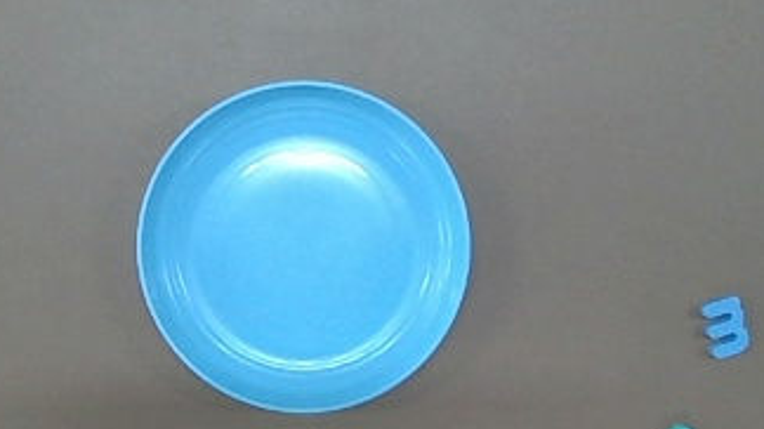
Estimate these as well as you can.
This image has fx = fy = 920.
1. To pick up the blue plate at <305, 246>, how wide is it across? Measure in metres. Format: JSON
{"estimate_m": 0.20}
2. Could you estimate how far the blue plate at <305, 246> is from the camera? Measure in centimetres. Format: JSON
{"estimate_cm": 56}
